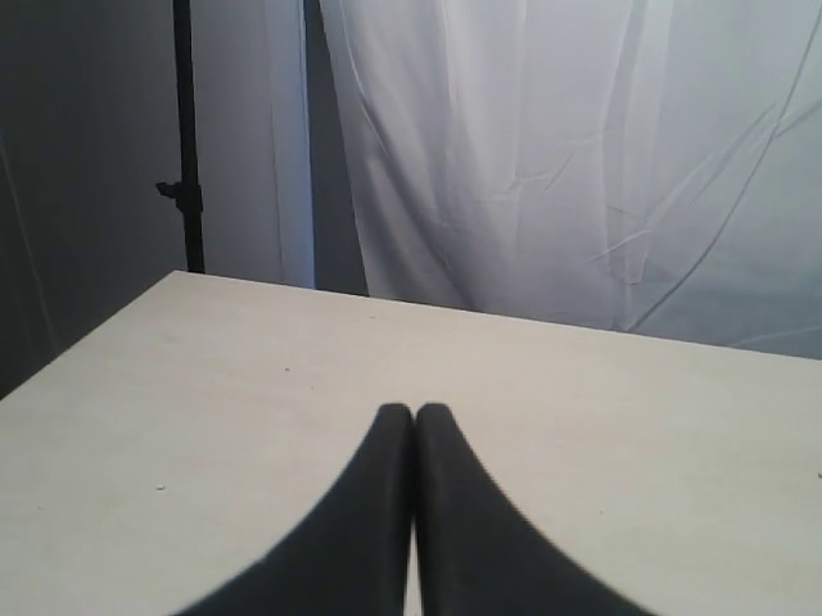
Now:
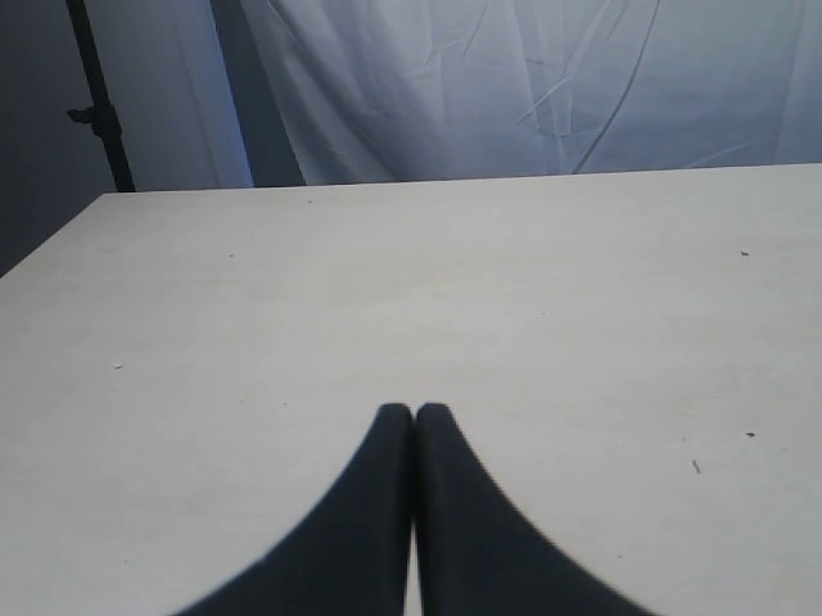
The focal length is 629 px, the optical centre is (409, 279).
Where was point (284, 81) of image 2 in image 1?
[364, 179]
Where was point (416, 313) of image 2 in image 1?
hidden
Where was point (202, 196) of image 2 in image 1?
[267, 291]
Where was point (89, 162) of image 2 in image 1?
[164, 218]
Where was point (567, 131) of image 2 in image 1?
[637, 279]
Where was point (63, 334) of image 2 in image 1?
[110, 433]
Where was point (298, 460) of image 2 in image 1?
out of view
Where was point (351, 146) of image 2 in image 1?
[416, 250]
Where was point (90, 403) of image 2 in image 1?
[122, 526]
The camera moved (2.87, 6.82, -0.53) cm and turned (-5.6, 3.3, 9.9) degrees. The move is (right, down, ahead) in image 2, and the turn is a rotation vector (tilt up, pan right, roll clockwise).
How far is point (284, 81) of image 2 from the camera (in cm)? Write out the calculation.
In image 1: (364, 179)
Lens distortion: small
Corrected for the turn = (364, 179) rotated by (5.6, -3.3, -9.9) degrees = (304, 127)
Disparity in y = 127 - 81 = 46 px
Pixels from centre = 127 - 279 = -152 px
Depth = (focal length · move down - pixels from centre · move ahead) / disparity = (629 · 6.82 - (-152) · (-0.53)) / 46 = (4289.78 - 80.56) / 46 = 4209.22 / 46 = 91.5 cm
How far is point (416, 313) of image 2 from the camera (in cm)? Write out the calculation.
In image 1: hidden, so can't triangulate
Estimated depth ≈ 47.9 cm
